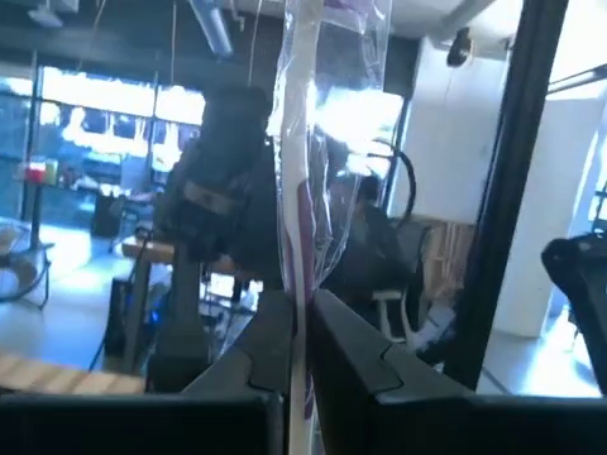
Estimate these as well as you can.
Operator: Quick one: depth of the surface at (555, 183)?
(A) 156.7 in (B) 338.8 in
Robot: (A) 156.7 in
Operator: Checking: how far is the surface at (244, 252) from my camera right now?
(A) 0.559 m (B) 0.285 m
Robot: (B) 0.285 m
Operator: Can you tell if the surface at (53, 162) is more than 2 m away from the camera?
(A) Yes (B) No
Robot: (A) Yes
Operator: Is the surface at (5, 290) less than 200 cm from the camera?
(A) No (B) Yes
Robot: (A) No
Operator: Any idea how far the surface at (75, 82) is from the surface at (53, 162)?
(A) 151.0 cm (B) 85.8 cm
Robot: (B) 85.8 cm
